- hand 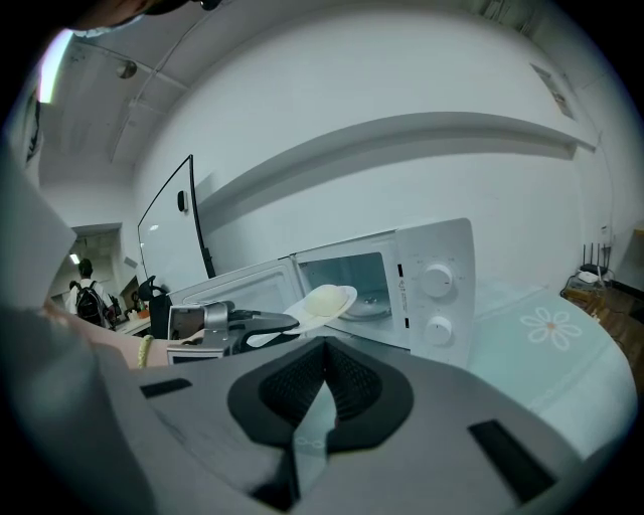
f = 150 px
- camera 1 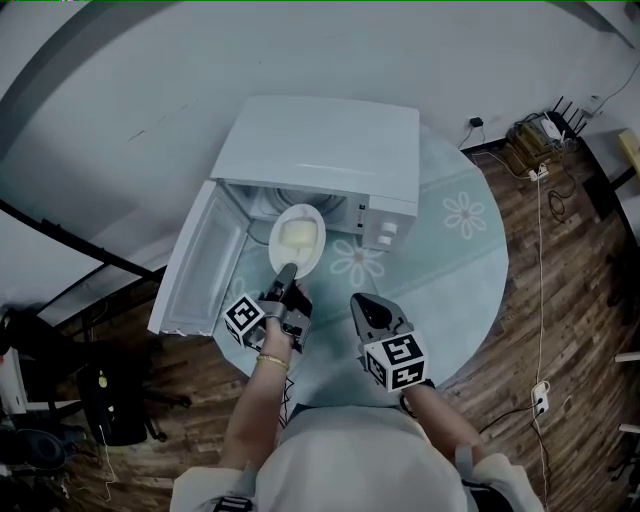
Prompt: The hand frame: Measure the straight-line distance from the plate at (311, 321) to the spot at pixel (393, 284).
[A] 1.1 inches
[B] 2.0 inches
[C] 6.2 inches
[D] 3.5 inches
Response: C

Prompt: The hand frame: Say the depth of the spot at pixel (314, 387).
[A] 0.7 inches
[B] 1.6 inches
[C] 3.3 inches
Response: C

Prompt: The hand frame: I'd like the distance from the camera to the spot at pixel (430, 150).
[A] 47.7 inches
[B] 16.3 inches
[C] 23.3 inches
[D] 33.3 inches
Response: C

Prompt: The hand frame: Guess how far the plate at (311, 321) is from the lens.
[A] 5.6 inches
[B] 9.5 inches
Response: B

